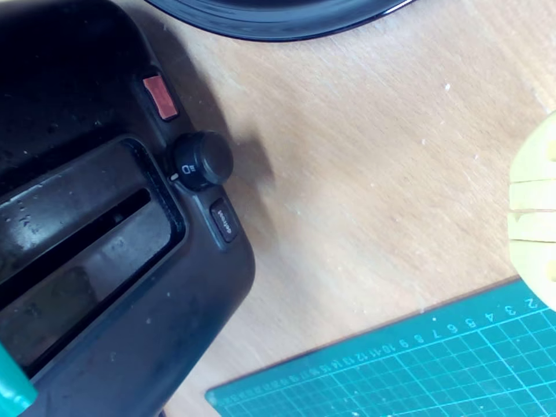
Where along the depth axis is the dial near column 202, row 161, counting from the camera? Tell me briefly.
About 25.1 centimeters.

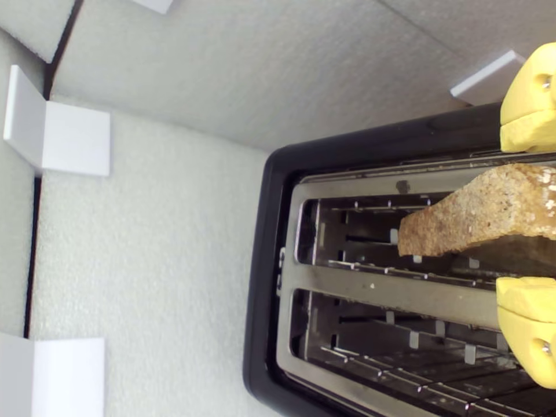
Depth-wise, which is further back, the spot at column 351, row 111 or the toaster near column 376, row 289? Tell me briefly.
My answer is the spot at column 351, row 111.

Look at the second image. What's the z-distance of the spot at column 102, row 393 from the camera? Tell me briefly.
Maybe 35.1 centimeters.

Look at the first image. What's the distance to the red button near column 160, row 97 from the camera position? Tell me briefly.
Depth: 26.1 centimeters.

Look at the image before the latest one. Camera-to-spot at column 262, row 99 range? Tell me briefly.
About 30.6 centimeters from the camera.

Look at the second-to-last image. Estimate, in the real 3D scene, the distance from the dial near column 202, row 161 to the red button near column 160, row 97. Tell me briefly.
Roughly 4.9 centimeters.

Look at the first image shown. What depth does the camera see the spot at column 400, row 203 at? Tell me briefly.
29.6 centimeters, roughly.

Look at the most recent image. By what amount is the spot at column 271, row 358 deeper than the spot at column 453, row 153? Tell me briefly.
Roughly 9.1 centimeters.

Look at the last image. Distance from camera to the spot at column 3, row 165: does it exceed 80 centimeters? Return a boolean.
false

